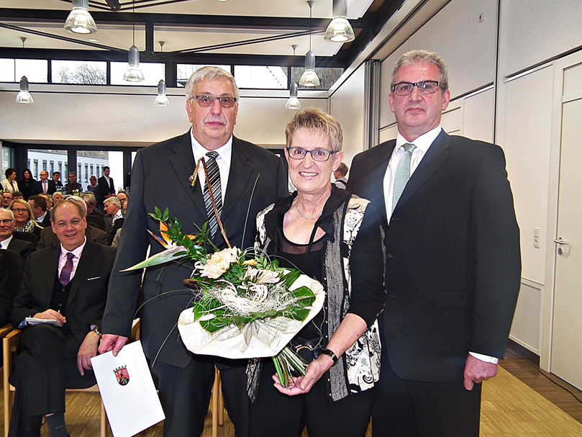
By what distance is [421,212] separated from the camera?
190cm

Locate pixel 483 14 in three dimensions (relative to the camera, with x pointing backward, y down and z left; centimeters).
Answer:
(-550, -213, -200)

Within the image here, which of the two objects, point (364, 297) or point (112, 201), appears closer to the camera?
point (364, 297)

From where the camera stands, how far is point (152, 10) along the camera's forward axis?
953 centimetres

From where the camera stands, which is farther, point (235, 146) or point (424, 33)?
point (424, 33)

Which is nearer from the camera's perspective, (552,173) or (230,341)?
(230,341)

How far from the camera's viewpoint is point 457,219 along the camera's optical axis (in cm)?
190

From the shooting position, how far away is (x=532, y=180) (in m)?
4.72

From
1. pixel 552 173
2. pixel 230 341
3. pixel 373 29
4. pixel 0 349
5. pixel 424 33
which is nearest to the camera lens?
pixel 230 341

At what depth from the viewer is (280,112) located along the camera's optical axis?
14.3 metres

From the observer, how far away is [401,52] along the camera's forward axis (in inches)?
338

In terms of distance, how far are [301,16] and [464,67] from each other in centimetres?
471

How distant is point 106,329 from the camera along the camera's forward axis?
2079 mm

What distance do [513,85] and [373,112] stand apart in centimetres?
520

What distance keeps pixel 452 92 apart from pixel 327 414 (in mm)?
5602

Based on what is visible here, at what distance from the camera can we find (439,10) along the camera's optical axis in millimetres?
6909

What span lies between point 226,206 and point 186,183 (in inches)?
7.4

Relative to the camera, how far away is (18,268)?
3.54 meters

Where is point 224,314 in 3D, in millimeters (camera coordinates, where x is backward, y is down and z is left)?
(-1472, 275, 191)

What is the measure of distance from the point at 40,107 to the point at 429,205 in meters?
14.2

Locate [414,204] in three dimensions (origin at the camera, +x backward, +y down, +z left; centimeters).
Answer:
(-192, -5, -45)

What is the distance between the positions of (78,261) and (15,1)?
795cm

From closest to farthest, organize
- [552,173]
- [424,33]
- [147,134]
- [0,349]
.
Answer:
[0,349]
[552,173]
[424,33]
[147,134]
